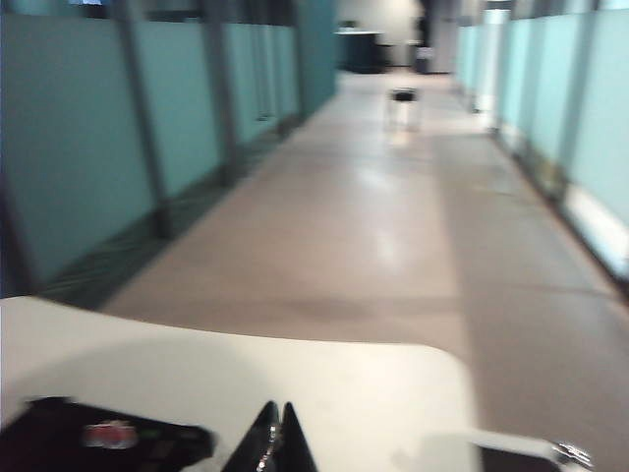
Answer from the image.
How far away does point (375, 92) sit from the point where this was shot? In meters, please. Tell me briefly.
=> The depth is 6.71 m.
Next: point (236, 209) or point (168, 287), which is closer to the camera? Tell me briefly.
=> Point (168, 287) is in front.
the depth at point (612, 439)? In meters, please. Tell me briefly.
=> About 1.26 m.
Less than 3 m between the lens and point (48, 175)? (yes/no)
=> yes
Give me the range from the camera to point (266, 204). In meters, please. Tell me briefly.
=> It's 3.08 m away.
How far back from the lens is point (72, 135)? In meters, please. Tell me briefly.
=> It's 1.75 m away.
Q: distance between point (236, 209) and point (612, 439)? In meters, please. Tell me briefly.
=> Close to 2.34 m.
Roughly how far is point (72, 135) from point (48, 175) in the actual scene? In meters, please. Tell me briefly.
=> Approximately 0.20 m.
